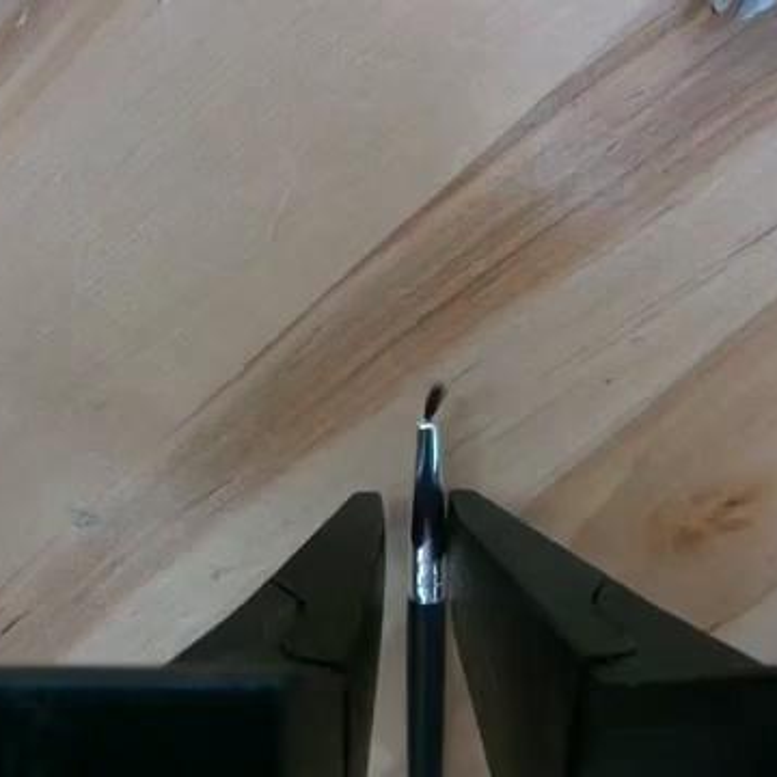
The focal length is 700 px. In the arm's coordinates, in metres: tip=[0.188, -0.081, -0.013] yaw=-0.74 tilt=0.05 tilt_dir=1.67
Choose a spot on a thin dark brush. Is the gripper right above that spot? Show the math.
Thin dark brush: pixel (426, 538)
Going straight down, the gripper lands at: (417, 513)
Error right in the image ≈ 0.001 m
Error up in the image ≈ -0.004 m
Image right, in the arm's axes = (cos(yaw), sin(yaw)) = (cos(-0.74), sin(-0.74)) = (0.738, -0.674)
Image up, in the arm's axes = (-sin(yaw), cos(yaw)) = (0.674, 0.738)
Move = error right × image right + error up × image up = 0.001 × (0.738, -0.674) + (-0.004) × (0.674, 0.738) = (-0.002, -0.004) m
New position = tip + move = (0.188, -0.081) + (-0.002, -0.004) = (0.186, -0.085) m
Distance to move = √((-0.002)² + (-0.004)²) = 0.004 m
Lined up (within 0.02 m)? 0.004 < 0.02, so yes
